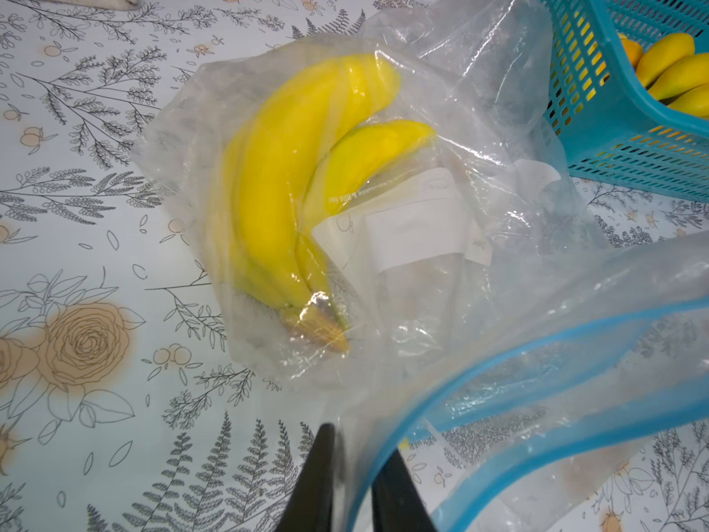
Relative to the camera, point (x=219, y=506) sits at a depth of 156 millimeters.
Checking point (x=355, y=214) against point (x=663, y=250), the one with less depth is point (x=355, y=214).
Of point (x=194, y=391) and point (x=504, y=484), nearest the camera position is point (x=194, y=391).
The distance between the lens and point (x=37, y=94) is 192 millimeters.
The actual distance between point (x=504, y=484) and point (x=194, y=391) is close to 204 millimeters.
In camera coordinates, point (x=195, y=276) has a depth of 187 millimeters.
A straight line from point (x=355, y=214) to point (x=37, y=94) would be 223 millimeters long.
